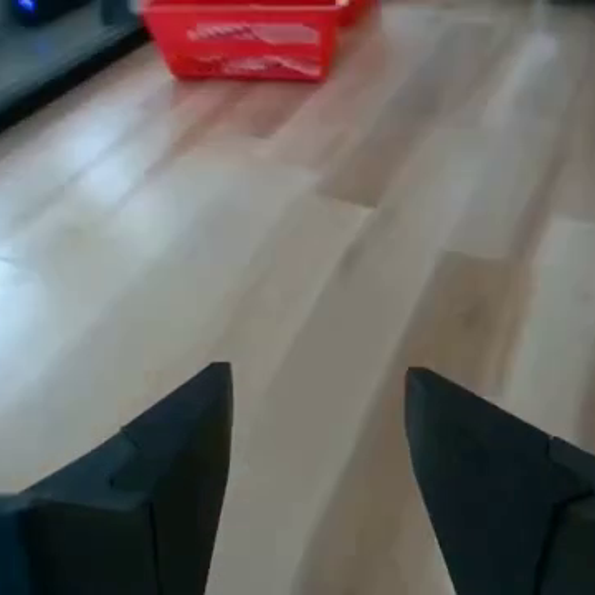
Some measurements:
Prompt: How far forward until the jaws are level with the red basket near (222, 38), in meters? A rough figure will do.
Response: 0.34

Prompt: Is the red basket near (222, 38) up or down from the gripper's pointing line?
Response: up

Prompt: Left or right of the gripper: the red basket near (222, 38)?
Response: left

